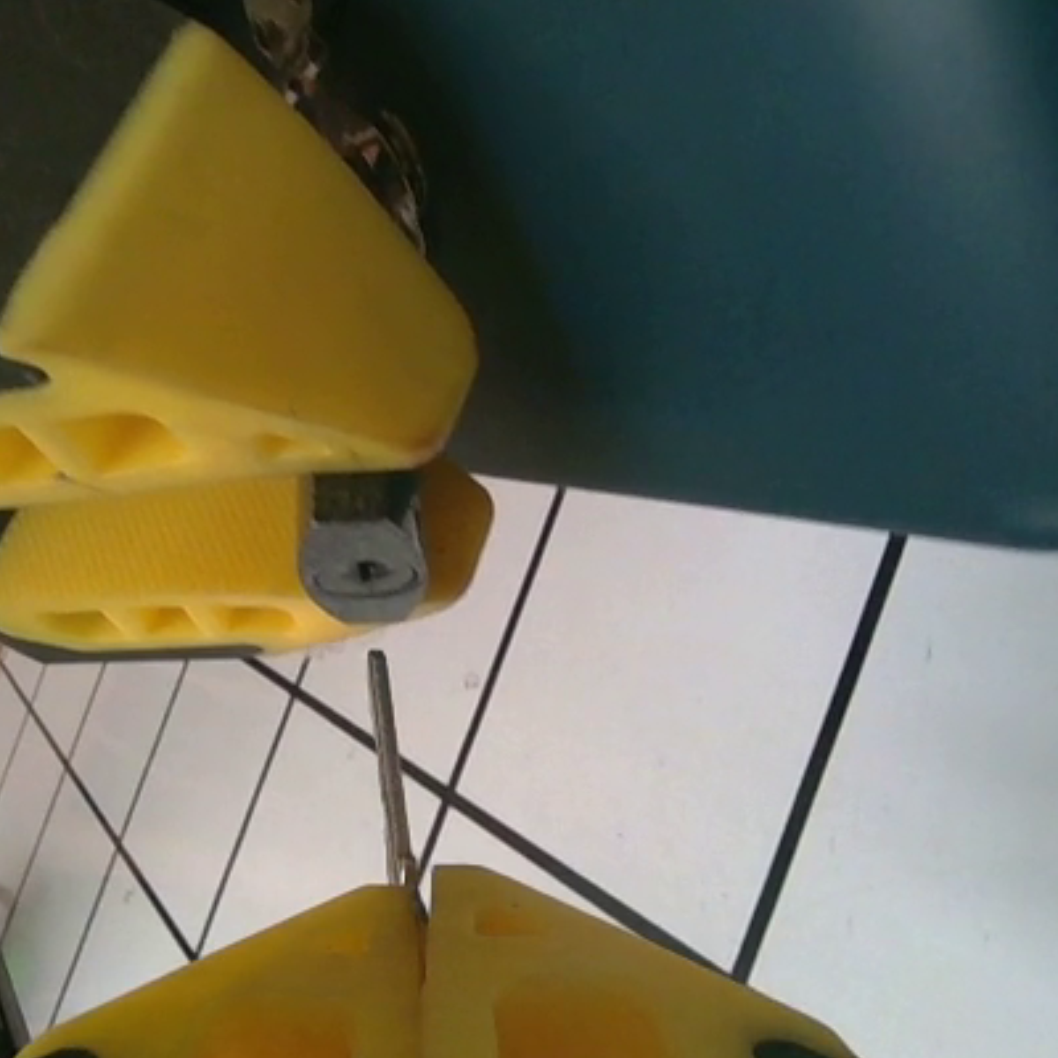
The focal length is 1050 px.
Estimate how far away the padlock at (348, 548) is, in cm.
10.3
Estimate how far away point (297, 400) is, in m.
0.09
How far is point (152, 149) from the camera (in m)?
0.08
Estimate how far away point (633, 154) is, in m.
0.07
